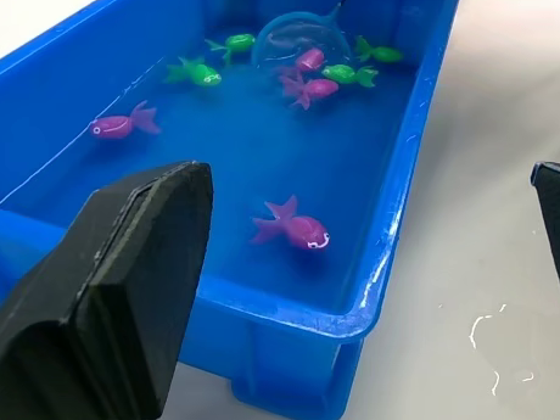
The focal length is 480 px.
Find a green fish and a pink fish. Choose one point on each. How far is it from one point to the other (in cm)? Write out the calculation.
Green fish: at (382, 54), depth ≈ 37.4 cm
Pink fish: at (307, 234), depth ≈ 23.5 cm
Difference in the image plane ≈ 14.0 cm
Depth difference = 37.4 − 23.5 = 13.9 cm
Total distance = √(difference in the image plane² + depth difference²) = √(14.0² + 13.9²) = 19.7 cm
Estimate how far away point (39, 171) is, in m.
0.248
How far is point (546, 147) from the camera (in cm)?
35.6
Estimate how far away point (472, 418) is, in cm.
20.8
